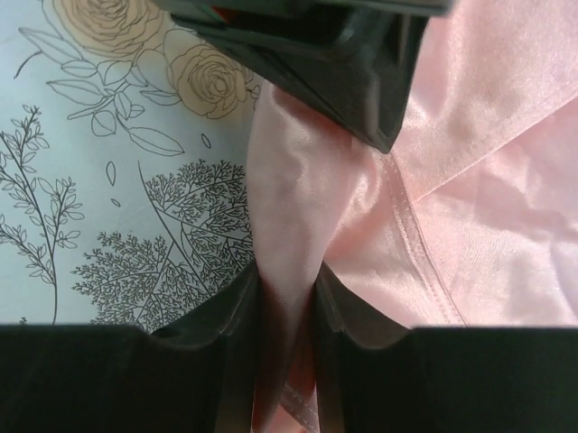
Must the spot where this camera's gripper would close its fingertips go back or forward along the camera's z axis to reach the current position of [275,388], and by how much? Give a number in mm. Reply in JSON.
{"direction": "back", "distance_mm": 21}

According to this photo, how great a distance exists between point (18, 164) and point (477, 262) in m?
0.201

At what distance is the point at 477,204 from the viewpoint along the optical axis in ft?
0.545

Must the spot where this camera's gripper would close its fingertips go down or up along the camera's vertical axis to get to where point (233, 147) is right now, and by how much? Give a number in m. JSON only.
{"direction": "up", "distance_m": 0.048}

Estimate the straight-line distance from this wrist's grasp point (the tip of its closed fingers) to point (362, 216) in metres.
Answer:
0.039

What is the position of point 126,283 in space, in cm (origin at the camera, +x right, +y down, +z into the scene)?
(-6.6, 2.6, 14.4)

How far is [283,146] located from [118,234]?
73 millimetres

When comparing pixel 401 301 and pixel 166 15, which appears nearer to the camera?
pixel 166 15

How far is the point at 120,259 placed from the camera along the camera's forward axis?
0.463 feet

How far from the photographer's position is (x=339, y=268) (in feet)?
0.509

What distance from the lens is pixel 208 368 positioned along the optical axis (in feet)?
0.159

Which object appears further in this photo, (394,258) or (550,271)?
(550,271)

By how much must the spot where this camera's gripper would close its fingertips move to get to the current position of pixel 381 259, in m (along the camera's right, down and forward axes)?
(0.043, -0.002, 0.009)

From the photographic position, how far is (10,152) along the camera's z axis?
4.89 inches

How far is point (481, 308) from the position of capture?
182 mm

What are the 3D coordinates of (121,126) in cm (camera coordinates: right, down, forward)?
(-6.1, -3.4, 12.9)

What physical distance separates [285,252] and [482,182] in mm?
102

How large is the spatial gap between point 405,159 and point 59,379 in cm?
14.3

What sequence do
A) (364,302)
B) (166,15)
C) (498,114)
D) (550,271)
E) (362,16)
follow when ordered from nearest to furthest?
1. (362,16)
2. (364,302)
3. (166,15)
4. (498,114)
5. (550,271)

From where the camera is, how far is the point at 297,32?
65mm

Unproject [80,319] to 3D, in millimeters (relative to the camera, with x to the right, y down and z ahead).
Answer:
(-86, 41, 144)

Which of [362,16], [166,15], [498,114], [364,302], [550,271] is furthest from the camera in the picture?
[550,271]

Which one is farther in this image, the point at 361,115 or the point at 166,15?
the point at 166,15

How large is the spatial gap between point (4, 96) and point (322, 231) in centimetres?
12.0

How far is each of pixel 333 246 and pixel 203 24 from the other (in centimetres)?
9.7

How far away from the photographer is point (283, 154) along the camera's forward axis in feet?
0.416

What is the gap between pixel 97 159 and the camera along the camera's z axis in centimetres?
13.0
